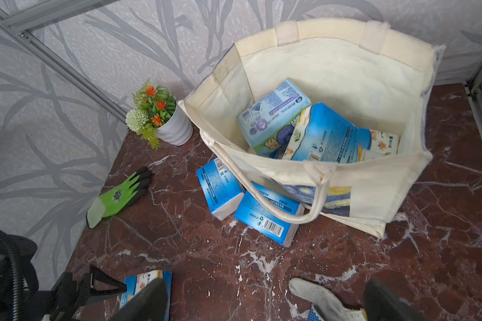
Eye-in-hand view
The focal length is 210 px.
Compared to the blue tissue pack at (x=267, y=120), is the bag at (x=359, y=67) more to the left or to the right in this photo?

right

In which vertical direction, as seen in the image, should the gripper move to get farther from the bag at (x=359, y=67)?

down

Horizontal position check: is the bag at (x=359, y=67) right or left of the barcoded tissue pack at (x=252, y=214) in the image?

right

